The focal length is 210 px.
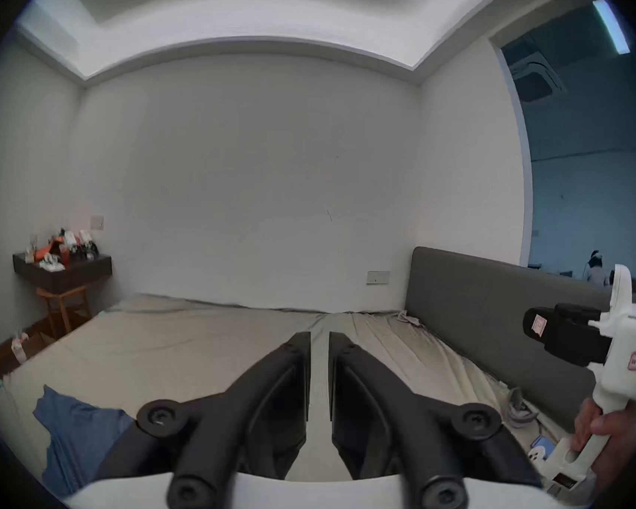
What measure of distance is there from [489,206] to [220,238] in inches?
62.07

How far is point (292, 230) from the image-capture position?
1329 mm

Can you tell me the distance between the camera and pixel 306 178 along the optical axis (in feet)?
4.250

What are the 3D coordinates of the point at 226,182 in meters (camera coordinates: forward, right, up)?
(1.217, -0.583, 0.449)

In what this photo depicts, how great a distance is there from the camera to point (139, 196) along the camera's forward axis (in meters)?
1.113

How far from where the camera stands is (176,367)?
63.5 cm

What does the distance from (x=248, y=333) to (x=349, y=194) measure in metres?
1.044

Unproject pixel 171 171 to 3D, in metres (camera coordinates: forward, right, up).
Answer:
(1.136, -0.994, 0.547)

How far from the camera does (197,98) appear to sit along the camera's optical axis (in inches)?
42.29

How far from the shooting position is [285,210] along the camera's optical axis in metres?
1.305

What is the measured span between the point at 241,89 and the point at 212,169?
62.1 cm

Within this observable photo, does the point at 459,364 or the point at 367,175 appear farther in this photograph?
the point at 367,175

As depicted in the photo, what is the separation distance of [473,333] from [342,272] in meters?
0.895

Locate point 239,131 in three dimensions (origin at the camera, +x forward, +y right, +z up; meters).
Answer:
(1.175, -0.522, 0.803)

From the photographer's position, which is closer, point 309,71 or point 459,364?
point 459,364

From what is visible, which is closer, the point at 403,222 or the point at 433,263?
the point at 433,263

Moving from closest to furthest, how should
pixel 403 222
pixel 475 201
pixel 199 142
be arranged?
pixel 475 201 < pixel 199 142 < pixel 403 222

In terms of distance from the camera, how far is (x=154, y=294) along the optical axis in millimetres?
1232

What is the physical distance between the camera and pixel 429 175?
4.401 ft

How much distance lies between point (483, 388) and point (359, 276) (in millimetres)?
1036

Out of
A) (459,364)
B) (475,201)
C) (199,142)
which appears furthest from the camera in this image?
(199,142)

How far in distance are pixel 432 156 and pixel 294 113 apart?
102.7 centimetres

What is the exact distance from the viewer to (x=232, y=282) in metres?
1.315
